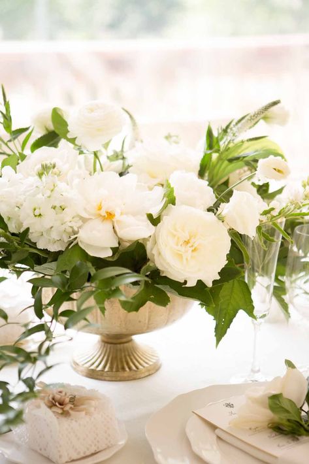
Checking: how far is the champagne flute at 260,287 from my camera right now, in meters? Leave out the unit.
1.21
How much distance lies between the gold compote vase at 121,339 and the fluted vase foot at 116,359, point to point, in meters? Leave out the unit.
0.03
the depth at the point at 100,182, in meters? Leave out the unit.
1.11
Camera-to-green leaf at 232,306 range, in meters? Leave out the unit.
1.17
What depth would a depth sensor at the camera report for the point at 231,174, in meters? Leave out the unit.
1.35
